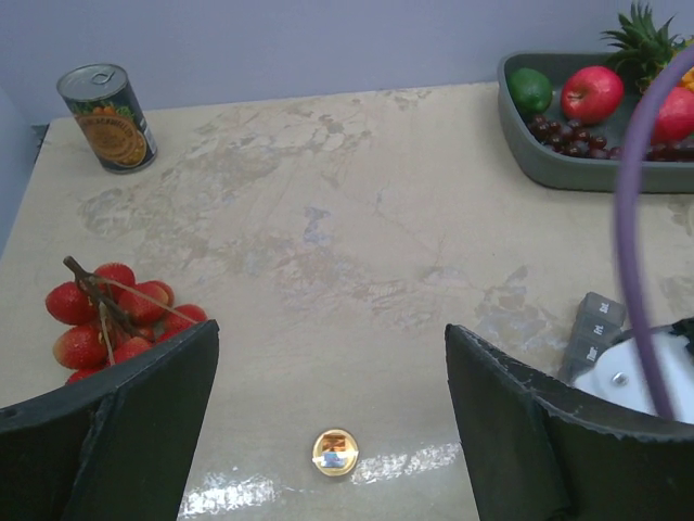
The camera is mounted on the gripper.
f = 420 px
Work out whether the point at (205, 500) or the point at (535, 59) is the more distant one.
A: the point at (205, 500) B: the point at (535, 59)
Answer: B
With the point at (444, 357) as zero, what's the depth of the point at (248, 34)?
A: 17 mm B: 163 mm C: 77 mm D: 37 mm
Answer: B
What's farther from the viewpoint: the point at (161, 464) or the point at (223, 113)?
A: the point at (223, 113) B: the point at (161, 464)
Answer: A
